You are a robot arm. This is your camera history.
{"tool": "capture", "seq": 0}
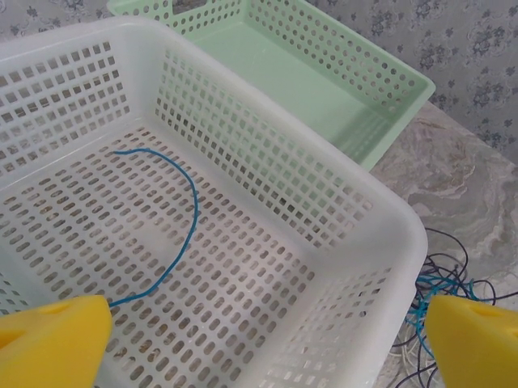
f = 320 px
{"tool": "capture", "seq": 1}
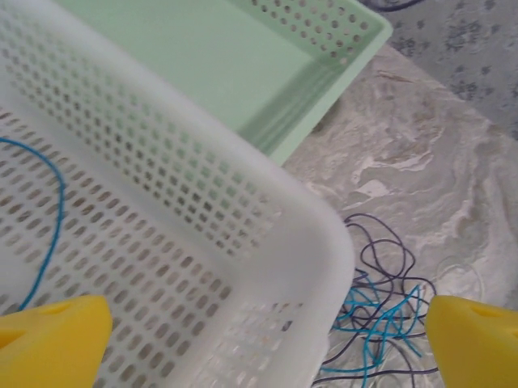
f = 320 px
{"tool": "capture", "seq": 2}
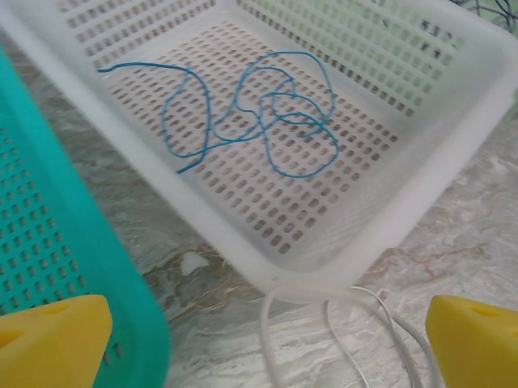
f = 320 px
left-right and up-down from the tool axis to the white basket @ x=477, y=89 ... Right 15.5 cm and up 4.2 cm.
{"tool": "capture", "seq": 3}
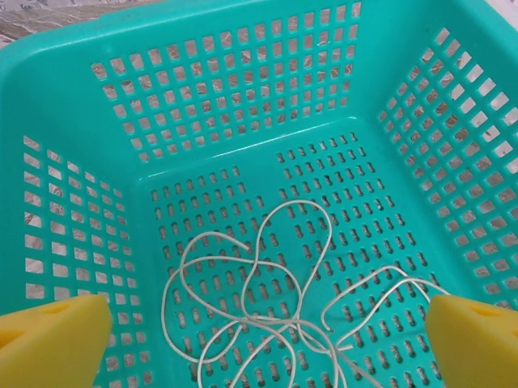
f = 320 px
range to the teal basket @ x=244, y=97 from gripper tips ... 16.2 cm.
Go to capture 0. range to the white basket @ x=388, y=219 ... 25.1 cm.
